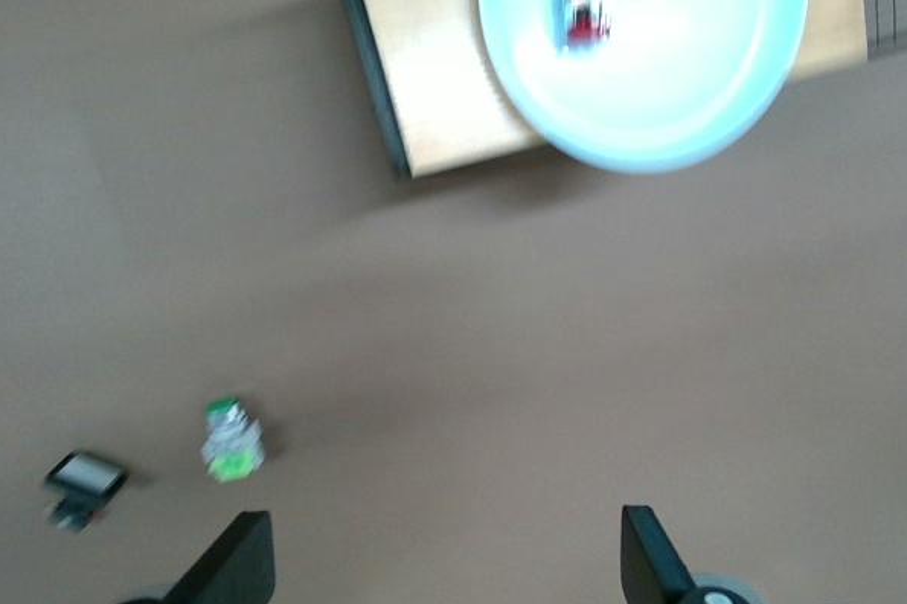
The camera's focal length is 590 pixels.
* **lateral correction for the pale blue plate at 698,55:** Right by 0.132 m.
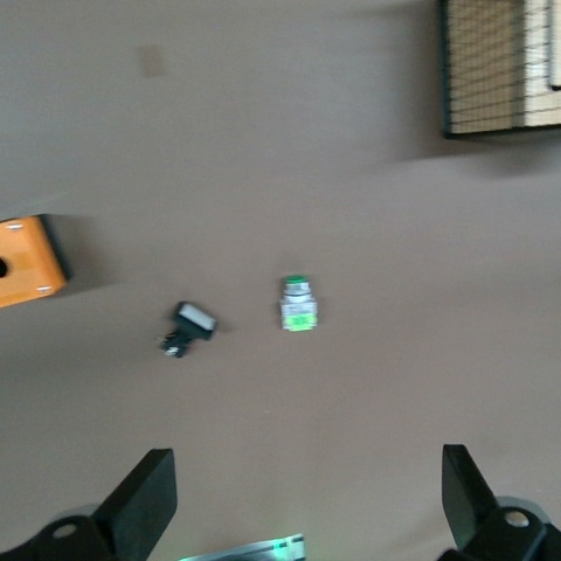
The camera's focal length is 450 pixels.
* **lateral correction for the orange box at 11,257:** Left by 0.306 m.
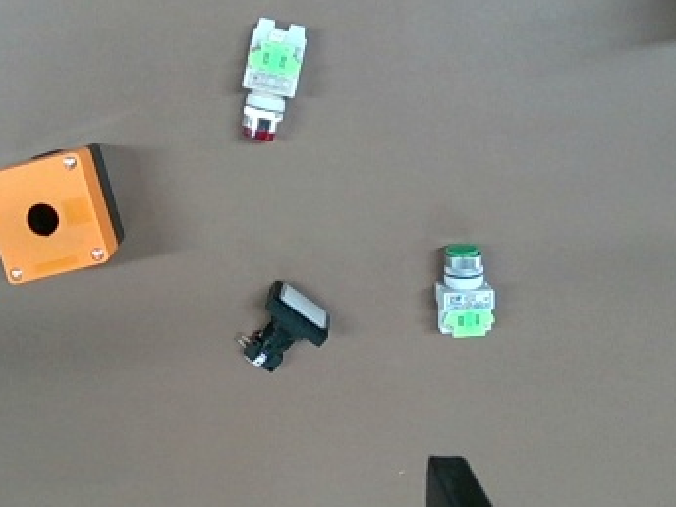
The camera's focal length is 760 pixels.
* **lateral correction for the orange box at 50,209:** Left by 0.130 m.
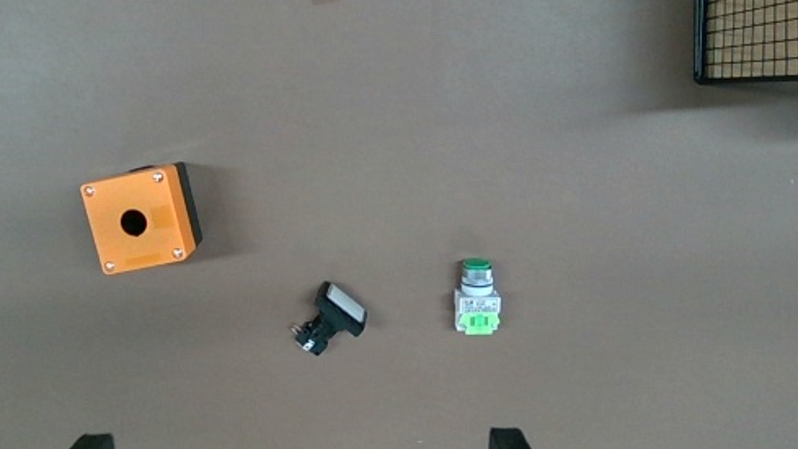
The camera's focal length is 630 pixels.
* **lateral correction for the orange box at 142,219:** Left by 0.159 m.
